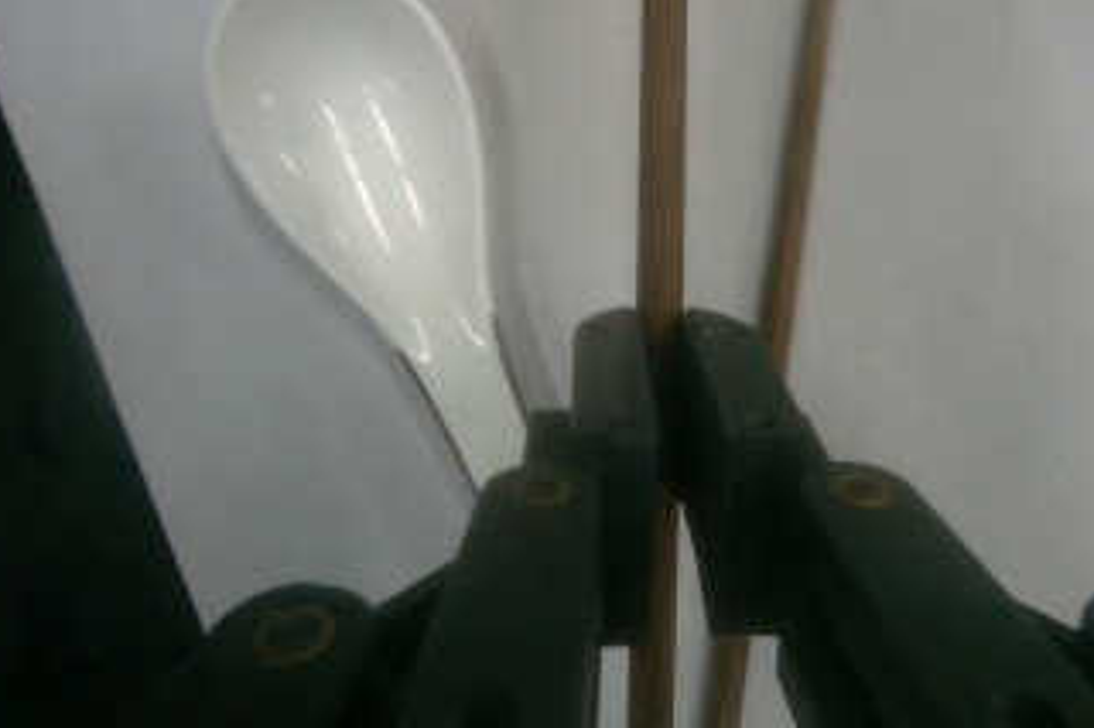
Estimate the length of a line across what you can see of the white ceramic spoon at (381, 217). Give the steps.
Real size ≈ 3.4 cm
Edge pixels: (314, 258), (481, 158)
Size in pixels = √((481 − 314)² + (258 − 158)²) = 195 px
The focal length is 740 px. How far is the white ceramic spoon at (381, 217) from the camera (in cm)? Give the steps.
Distance = focal length × real size ÷ size in pixels = 740 × 3.4 ÷ 195 = 12.9 cm
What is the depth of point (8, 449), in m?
0.171
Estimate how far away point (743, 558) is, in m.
0.074
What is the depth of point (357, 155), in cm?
13.0
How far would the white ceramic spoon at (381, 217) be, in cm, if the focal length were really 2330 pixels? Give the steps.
Distance = focal length × real size ÷ size in pixels = 2330 × 3.4 ÷ 195 = 40.6 cm
